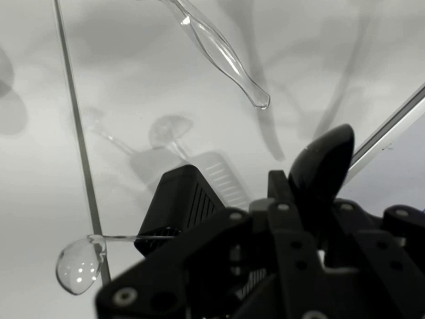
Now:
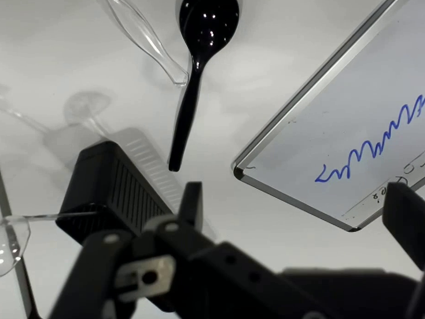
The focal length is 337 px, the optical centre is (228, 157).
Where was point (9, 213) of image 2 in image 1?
[99, 231]
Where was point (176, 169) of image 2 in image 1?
hidden
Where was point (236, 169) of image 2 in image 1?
hidden
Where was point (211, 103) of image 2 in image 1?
[294, 127]
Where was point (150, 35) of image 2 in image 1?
[231, 57]
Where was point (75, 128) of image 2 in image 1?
[159, 151]
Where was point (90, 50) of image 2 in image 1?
[175, 75]
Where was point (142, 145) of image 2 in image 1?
[221, 170]
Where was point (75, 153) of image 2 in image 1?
[157, 175]
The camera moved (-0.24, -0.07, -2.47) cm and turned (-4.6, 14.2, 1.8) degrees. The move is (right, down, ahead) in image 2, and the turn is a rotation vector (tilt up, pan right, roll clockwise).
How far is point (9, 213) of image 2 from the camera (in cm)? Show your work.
In image 1: (99, 231)
Lens distortion: small
Corrected for the turn = (99, 231) rotated by (4.6, -14.2, -1.8) degrees = (-4, 217)
Shift in x = -4 - 9 = -13 px
Pixels from centre = -4 - 228 = -232 px
Depth = (focal length × move right - pixels from centre × move ahead) / shift = (337 × (-0.24) - (-232) × (-2.47)) / (-13) = (-80.88 - 573.04) / (-13) = -653.92 / (-13) = 50.3 cm
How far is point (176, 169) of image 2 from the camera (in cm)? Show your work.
In image 1: hidden, so can't triangulate
Estimated depth ≈ 47.7 cm
